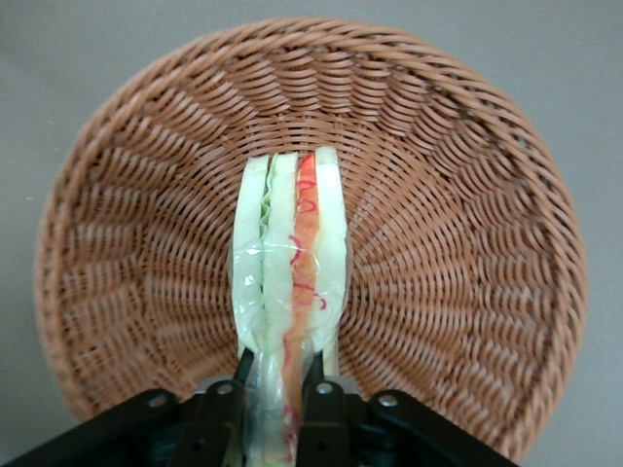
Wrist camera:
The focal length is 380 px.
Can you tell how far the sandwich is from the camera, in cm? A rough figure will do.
About 15 centimetres from the camera.

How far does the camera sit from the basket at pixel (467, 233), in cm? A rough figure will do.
Somewhere near 23 centimetres.

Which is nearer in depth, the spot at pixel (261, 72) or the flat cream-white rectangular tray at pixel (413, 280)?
I'd need a view that shows the flat cream-white rectangular tray, and this one doesn't.

